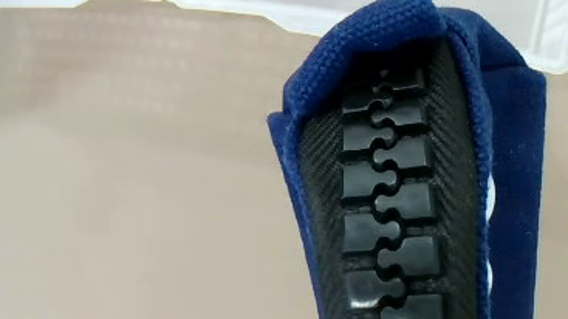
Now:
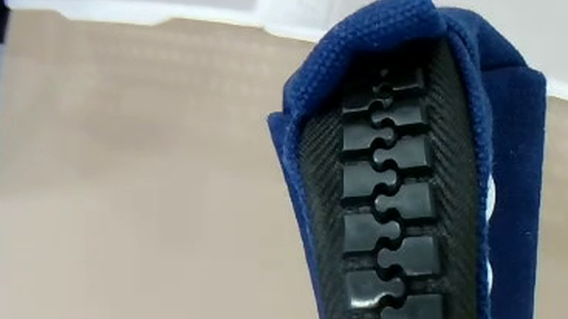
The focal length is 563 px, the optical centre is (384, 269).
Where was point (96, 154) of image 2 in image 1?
[35, 137]
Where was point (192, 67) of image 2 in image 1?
[120, 46]
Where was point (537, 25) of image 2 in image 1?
out of view
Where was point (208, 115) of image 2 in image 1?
[136, 92]
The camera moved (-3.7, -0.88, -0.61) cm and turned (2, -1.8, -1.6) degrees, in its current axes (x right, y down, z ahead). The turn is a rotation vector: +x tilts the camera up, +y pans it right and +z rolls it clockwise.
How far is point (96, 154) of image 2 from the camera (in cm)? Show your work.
Same point in image 1: (35, 137)
Lens distortion: too large to triangulate
Estimated depth ≈ 40.2 cm
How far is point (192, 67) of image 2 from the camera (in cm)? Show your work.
Same point in image 1: (120, 46)
Lens distortion: too large to triangulate
Estimated depth ≈ 37.2 cm
